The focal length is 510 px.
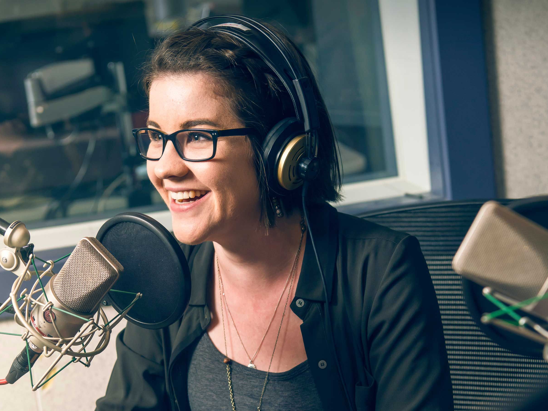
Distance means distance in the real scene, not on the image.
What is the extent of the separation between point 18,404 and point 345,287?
1.01 meters

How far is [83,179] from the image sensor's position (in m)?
2.03

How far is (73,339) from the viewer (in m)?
0.58

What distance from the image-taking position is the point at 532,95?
150cm

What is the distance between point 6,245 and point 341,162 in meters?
0.69

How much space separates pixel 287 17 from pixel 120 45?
67 cm

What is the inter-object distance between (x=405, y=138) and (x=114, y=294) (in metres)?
1.25

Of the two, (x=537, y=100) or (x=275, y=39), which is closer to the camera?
(x=275, y=39)

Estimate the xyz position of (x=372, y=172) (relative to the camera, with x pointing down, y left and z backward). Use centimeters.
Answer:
(-12, -35, -183)

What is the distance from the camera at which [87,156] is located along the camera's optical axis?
2.13 metres

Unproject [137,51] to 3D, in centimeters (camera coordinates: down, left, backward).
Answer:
(-58, 51, -190)

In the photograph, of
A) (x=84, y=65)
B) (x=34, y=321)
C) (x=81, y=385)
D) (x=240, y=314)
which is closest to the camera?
(x=34, y=321)

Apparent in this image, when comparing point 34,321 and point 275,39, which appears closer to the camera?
point 34,321

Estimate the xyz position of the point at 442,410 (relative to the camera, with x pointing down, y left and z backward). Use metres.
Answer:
(0.31, -0.25, -0.79)

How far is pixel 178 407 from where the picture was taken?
97 cm

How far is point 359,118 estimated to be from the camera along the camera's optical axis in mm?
1873

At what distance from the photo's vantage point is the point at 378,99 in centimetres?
181

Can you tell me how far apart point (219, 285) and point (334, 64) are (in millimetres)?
1136

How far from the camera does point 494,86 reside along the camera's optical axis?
152 centimetres

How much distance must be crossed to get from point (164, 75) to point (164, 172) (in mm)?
175

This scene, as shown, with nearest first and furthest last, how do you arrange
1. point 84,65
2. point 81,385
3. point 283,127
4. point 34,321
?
point 34,321 → point 283,127 → point 81,385 → point 84,65

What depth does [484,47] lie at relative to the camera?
1.48 m

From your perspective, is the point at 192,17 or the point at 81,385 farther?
the point at 192,17
